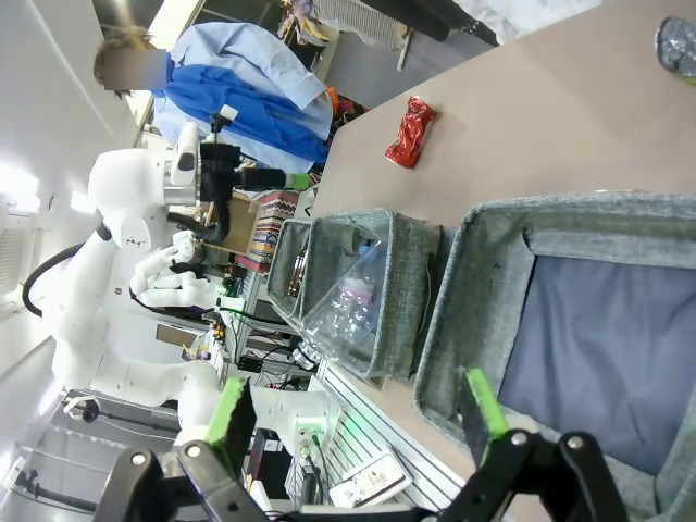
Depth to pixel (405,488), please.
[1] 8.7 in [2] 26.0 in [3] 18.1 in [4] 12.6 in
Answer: [2]
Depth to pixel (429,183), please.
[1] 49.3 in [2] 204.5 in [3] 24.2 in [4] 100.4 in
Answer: [3]
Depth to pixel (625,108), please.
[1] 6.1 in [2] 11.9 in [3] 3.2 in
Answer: [2]
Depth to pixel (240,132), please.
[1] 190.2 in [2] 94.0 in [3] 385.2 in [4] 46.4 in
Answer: [4]
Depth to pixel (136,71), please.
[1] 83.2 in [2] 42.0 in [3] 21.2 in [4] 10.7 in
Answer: [2]
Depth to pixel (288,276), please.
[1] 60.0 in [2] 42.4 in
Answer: [2]
